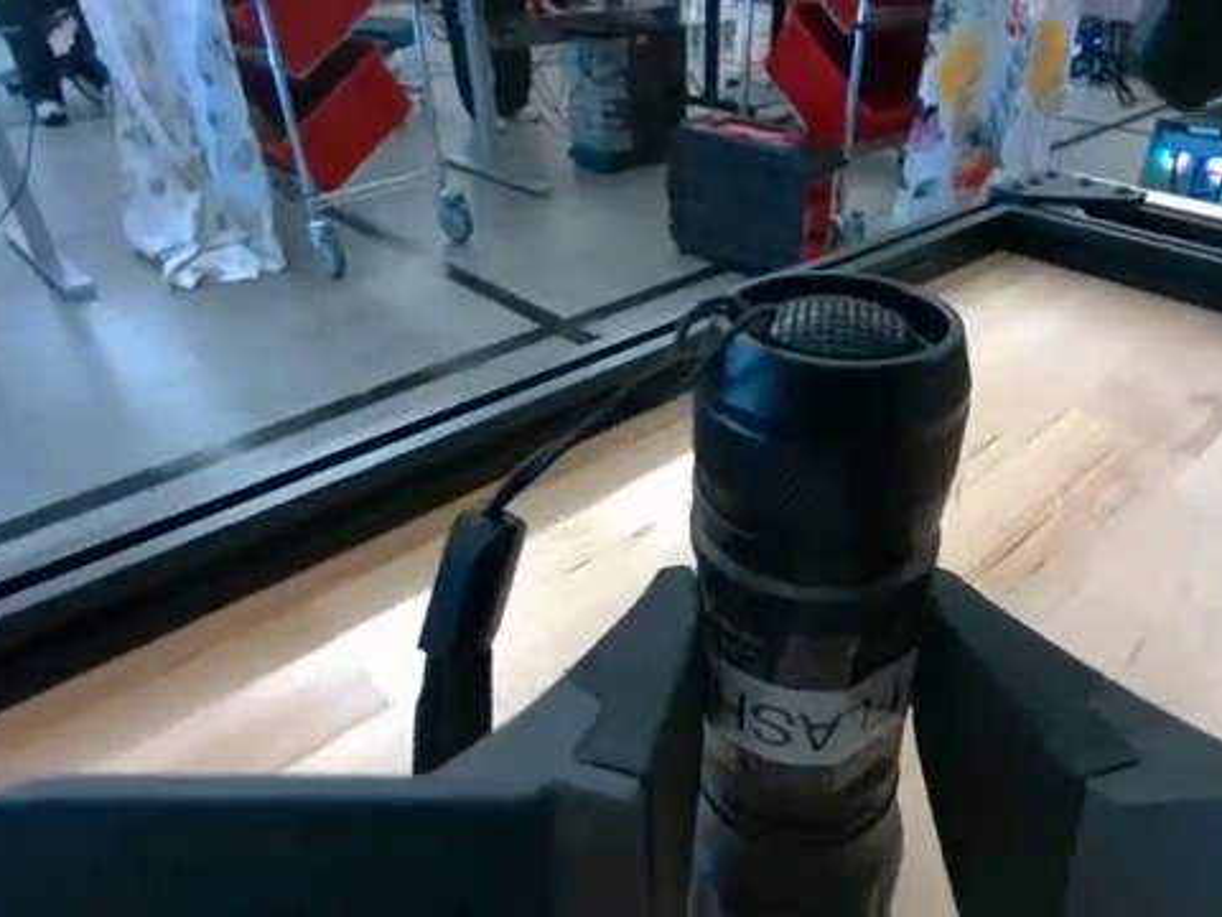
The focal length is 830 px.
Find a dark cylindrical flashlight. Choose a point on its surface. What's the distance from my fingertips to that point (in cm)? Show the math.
Where the fingertips would meet: pixel (800, 609), depth ≈ 11.0 cm
Dark cylindrical flashlight: pixel (833, 390), depth ≈ 7.7 cm
Forward = object depth - fingertip depth = 7.7 - 11.0 = -3.3 cm
Right of the fingertips ≈ 0.0 cm
Down from the fingertips ≈ -2.6 cm
Total distance = √(forward² + right² + down²) = √((-3.3)² + 0.0² + (-2.6)²) = 4.2 cm
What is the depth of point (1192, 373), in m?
0.320
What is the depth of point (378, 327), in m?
2.174
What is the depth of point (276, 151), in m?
2.371
